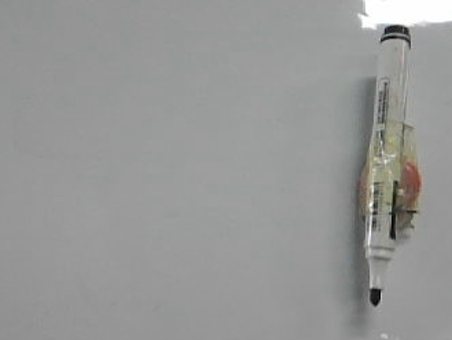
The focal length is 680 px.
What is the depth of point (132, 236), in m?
0.340
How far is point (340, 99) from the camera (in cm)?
35.3
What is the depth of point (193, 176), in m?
0.346
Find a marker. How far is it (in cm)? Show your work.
Position in the image: (390, 176)
Endpoints: (390, 26), (390, 259)
Apparent size = 259 - 26 = 233 px
Physical size ≈ 12.0 cm
Depth = focal length × physical size / apparent size = 680 × 12.0 / 233 = 35.0 cm
